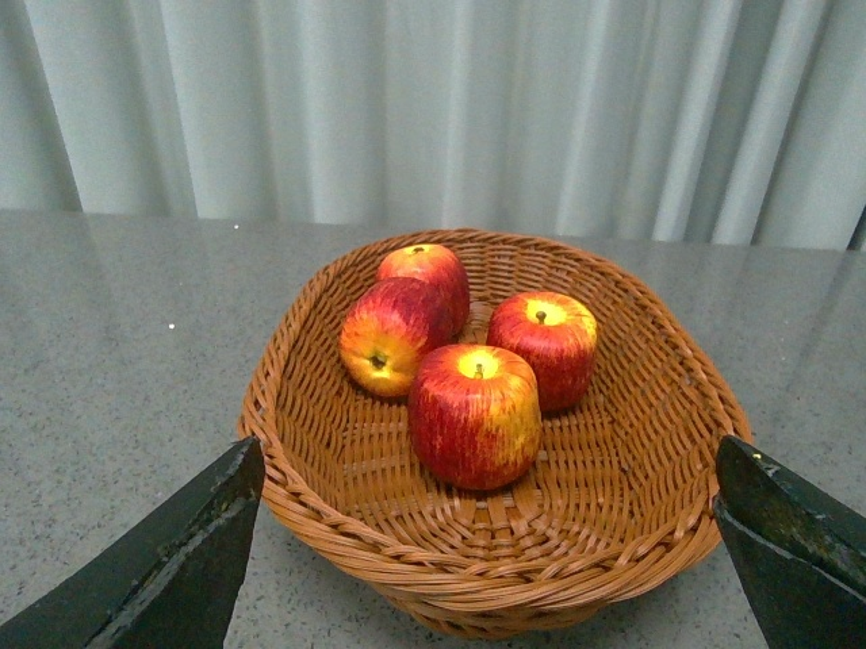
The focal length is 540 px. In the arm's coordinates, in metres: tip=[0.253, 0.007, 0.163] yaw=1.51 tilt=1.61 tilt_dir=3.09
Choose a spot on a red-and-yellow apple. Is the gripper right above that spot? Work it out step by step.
Red-and-yellow apple: pixel (398, 321)
Where the gripper would land: below the picture
Error right in the picture ~ -0.026 m
Error up in the picture ~ 0.196 m
Picture right, in the arm's axes = (cos(yaw), sin(yaw)) = (cos(1.51), sin(1.51)) = (0.061, 0.998)
Picture up, in the arm's axes = (-sin(yaw), cos(yaw)) = (-0.998, 0.061)
Move = error right * picture right + error up * picture up = -0.026 * (0.061, 0.998) + 0.196 * (-0.998, 0.061) = (-0.197, -0.014) m
Goal = tip + move = (0.253, 0.007) + (-0.197, -0.014) = (0.056, -0.007) m
Distance to move = sqrt((-0.197)**2 + (-0.014)**2) = 0.197 m
Lined up (within 0.02 m)? 0.197 >= 0.02, so no
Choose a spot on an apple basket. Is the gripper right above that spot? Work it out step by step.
Apple basket: pixel (609, 514)
Where the gripper would land: below the picture
Error right in the picture ~ 0.081 m
Error up in the picture ~ 0.111 m
Picture right, in the arm's axes = (cos(yaw), sin(yaw)) = (cos(1.51), sin(1.51)) = (0.061, 0.998)
Picture up, in the arm's axes = (-sin(yaw), cos(yaw)) = (-0.998, 0.061)
Move = error right * picture right + error up * picture up = 0.081 * (0.061, 0.998) + 0.111 * (-0.998, 0.061) = (-0.106, 0.088) m
Goal = tip + move = (0.253, 0.007) + (-0.106, 0.088) = (0.147, 0.095) m
Distance to move = sqrt((-0.106)**2 + 0.088**2) = 0.138 m
Lined up (within 0.02 m)? 0.138 >= 0.02, so no
